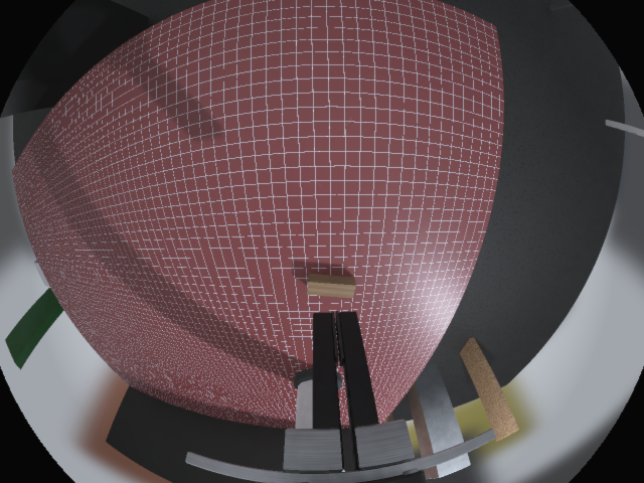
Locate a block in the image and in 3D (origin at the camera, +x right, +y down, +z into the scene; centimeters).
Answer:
[331,286], at (1.0, 4.7, 22.3)

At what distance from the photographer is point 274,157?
176 mm

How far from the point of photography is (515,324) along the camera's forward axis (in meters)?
1.659

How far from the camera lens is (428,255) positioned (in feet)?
0.738

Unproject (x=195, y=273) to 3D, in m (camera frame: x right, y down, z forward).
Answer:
(-0.157, 0.039, 0.233)

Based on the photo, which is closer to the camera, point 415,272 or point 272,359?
point 415,272

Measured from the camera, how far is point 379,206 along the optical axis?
0.652 ft

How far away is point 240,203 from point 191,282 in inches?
5.32

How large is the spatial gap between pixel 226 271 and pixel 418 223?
21.8 cm

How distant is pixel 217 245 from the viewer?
215mm

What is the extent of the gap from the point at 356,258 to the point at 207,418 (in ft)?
2.951

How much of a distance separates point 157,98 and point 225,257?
0.193 metres

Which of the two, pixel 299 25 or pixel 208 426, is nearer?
pixel 299 25

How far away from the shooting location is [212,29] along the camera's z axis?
11.1 cm

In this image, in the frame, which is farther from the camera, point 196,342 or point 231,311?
point 196,342

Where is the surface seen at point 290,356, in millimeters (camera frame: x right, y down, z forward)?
(-51, 187, 311)

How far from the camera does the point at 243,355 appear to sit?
0.315 metres

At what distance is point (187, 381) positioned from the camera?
402 mm
